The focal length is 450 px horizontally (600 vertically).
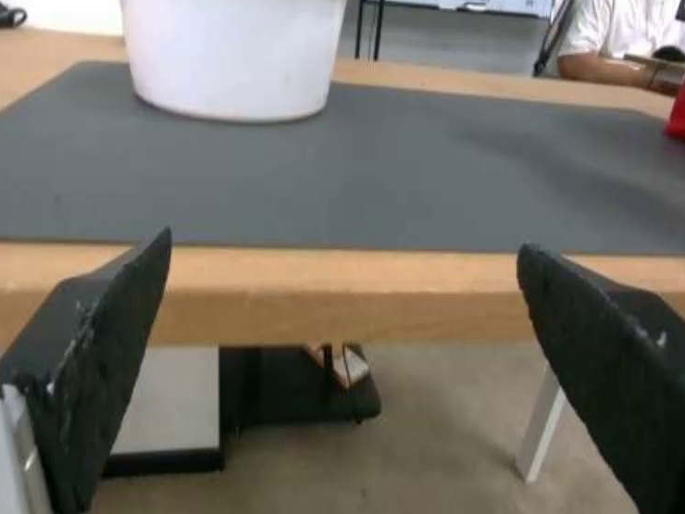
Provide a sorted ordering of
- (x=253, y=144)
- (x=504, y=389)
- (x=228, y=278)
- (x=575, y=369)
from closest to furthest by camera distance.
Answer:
1. (x=575, y=369)
2. (x=228, y=278)
3. (x=253, y=144)
4. (x=504, y=389)

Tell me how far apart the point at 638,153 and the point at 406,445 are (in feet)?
2.856

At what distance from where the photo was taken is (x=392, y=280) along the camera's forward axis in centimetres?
24.7

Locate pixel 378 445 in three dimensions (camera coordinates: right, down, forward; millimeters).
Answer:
(94, 381, 1226)

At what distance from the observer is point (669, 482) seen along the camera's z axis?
84mm

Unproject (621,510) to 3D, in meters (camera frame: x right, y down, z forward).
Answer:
(0.716, 0.491, 1.206)

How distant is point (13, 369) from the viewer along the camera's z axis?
0.073 metres

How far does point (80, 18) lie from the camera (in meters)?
0.730

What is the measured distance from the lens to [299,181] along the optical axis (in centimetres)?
31.9

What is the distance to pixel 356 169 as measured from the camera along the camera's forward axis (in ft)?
1.153

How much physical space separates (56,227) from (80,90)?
25.3cm

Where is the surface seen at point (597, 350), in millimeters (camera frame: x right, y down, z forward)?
(55, 15, 102)

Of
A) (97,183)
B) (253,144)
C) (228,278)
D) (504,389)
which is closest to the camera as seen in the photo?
(228,278)

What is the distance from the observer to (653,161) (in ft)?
1.641

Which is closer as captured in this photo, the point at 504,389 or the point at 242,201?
the point at 242,201

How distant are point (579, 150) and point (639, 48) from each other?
1.987 metres

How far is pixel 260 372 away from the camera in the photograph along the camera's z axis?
1.304 m

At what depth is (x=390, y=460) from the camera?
118.9 cm

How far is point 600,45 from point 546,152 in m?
1.922

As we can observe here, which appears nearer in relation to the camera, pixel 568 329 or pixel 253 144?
pixel 568 329

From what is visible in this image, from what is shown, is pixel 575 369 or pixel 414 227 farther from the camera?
pixel 414 227

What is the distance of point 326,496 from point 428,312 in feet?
3.041

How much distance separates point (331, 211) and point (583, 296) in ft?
0.642
